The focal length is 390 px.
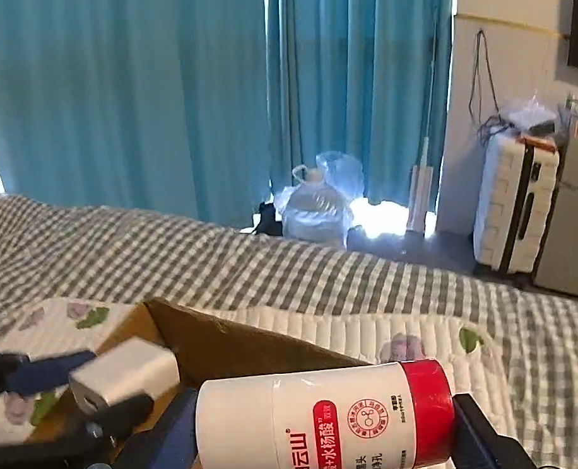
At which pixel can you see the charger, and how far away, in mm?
(123, 376), 180 mm

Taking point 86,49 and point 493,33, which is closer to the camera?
point 86,49

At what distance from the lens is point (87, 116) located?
1.076 m

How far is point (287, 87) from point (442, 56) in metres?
0.824

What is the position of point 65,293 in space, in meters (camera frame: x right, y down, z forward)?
(-0.287, 0.064, 0.434)

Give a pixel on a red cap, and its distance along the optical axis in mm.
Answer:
(431, 413), 91 mm

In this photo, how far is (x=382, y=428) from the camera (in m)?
0.092

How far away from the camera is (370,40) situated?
5.844 ft

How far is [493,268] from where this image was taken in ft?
4.939

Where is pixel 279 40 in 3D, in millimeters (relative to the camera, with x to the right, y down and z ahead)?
(-68, -1041, 1890)

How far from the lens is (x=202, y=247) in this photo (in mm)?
514

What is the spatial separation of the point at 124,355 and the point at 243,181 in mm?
1773

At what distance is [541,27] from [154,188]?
1.793m

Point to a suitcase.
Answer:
(511,202)

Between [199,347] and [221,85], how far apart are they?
5.101 ft

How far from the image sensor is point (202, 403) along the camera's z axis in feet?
0.338

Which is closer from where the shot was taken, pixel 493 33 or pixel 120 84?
pixel 120 84

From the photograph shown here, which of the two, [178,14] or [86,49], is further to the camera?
[178,14]

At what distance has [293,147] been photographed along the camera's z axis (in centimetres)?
216.4

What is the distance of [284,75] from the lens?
197.7 centimetres
